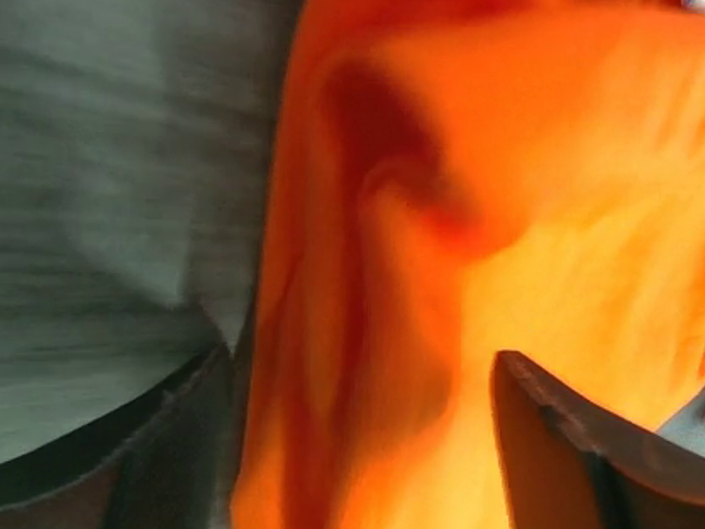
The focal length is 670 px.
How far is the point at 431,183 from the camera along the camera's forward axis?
0.451ft

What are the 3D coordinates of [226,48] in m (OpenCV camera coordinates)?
(-0.022, -0.038, 0.119)

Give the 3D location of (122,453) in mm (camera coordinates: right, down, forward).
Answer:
(-30, 25, 88)

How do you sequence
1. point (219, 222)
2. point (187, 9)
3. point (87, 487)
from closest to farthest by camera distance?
1. point (87, 487)
2. point (187, 9)
3. point (219, 222)

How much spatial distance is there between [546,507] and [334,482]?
0.062m

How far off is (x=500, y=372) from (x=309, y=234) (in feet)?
0.166

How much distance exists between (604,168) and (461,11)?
5.6 cm

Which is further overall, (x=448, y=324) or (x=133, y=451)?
(x=448, y=324)

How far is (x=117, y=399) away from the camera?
0.454 feet

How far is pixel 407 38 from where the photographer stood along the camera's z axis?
129 millimetres

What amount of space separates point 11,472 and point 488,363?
0.127m

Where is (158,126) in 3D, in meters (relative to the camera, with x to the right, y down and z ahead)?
(-0.034, -0.024, 0.118)

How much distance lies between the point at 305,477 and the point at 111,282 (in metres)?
0.070

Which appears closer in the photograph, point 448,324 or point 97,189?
point 97,189

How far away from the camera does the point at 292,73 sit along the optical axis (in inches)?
5.01

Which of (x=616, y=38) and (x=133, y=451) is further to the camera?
(x=616, y=38)

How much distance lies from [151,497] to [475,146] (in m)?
0.090

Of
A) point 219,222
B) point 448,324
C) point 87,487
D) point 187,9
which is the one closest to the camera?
point 87,487

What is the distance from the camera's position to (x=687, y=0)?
0.683 feet

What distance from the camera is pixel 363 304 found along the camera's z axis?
14.6cm

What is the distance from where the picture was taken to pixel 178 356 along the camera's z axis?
0.143m

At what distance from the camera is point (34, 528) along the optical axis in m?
0.065

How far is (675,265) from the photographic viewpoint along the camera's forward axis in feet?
0.813
